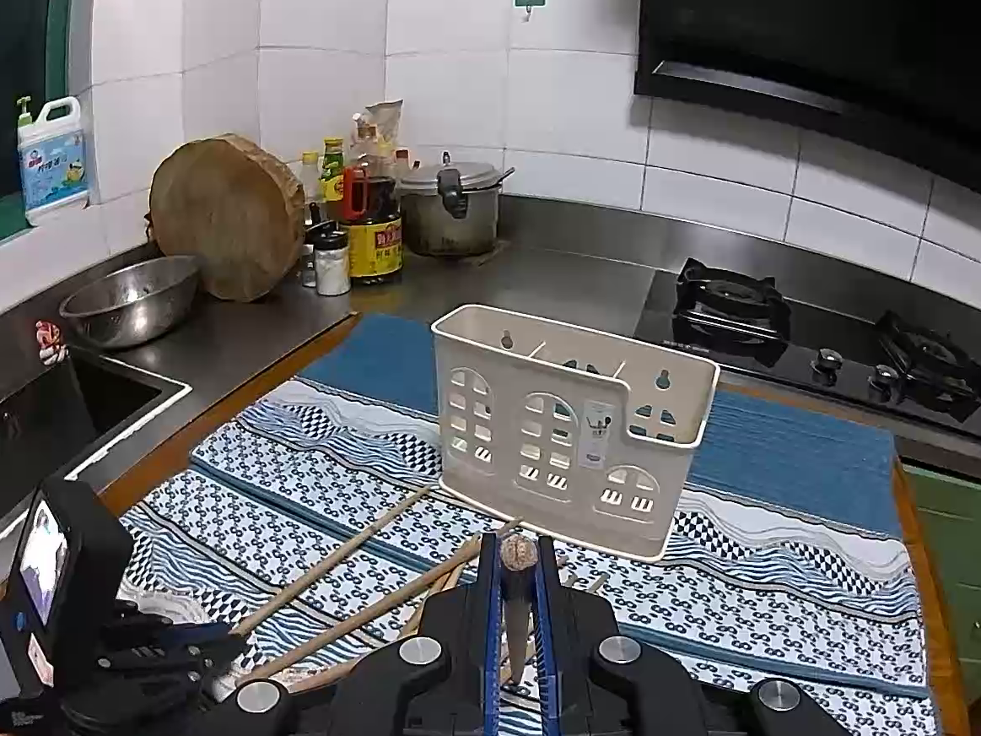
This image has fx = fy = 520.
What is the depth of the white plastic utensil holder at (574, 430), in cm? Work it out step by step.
Real span ≈ 18.4 cm
Edges: (438, 397), (689, 463)
Span in pixels = √((689 - 438)² + (463 - 397)²) = 260 px
Distance from the camera = focal length · real span / span in pixels = 520 · 18.4 / 260 = 36.8 cm
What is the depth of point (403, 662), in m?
0.07
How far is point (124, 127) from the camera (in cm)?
69.5
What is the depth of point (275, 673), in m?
0.28
